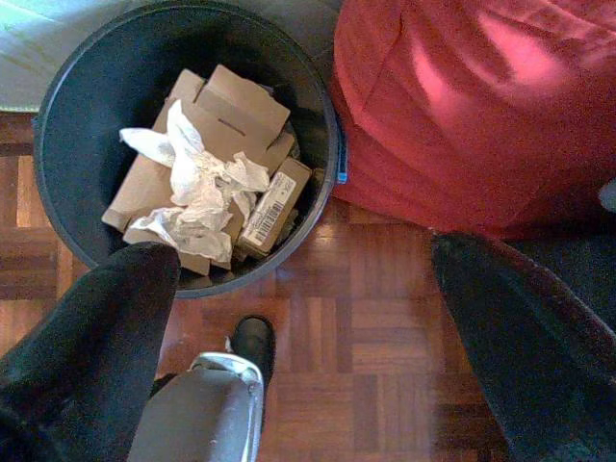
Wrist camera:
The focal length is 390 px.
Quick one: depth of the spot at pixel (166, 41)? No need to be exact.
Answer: 434mm
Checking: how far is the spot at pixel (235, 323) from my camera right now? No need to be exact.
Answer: 641mm
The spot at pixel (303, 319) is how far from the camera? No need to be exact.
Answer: 639mm
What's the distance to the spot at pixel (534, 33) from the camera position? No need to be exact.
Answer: 201mm
